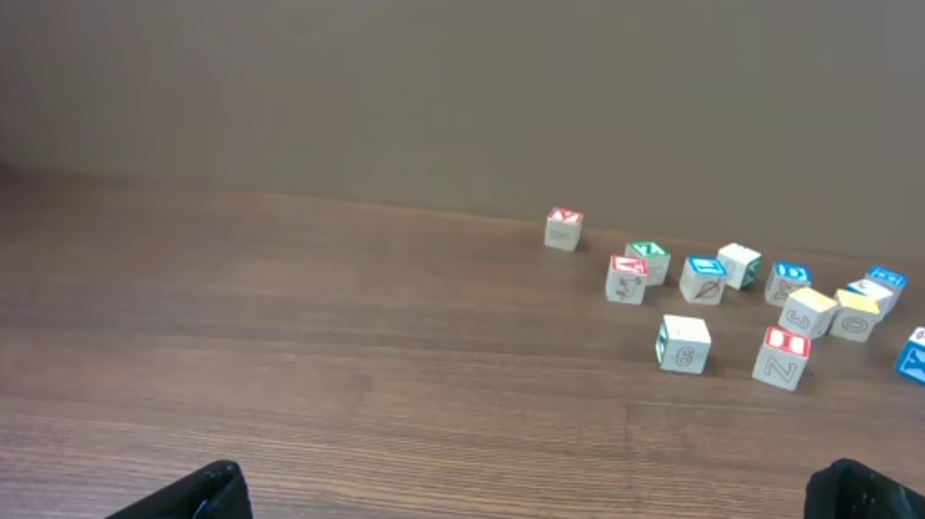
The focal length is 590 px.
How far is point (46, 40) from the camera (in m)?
0.55
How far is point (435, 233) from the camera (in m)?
0.57
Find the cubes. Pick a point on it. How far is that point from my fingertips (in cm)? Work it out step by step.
Where the fingertips would meet: pixel (534, 493), depth ≈ 9.5 cm
Cubes: pixel (791, 313), depth ≈ 48.6 cm
Forward = object depth − fingertip depth = 48.6 − 9.5 = 39.1 cm
Right of the fingertips ≈ 20.9 cm
Down from the fingertips ≈ -1.0 cm
Distance = √(forward² + right² + down²) = √(39.1² + 20.9² + (-1.0)²) = 44.3 cm
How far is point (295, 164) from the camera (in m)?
0.61
